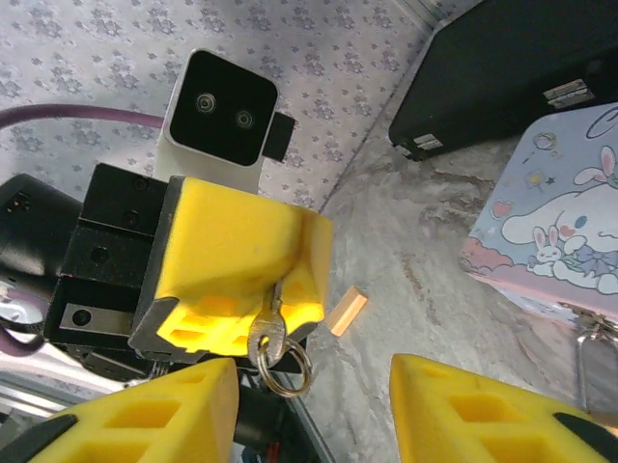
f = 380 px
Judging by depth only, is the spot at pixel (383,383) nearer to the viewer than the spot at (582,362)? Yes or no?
No.
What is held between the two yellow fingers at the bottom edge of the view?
Nothing is held there; the two fingers are apart and empty.
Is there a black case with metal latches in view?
Yes, there is a black case with metal latches at the upper right.
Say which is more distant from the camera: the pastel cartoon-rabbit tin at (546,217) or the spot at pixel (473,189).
The spot at pixel (473,189).
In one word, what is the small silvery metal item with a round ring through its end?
Key
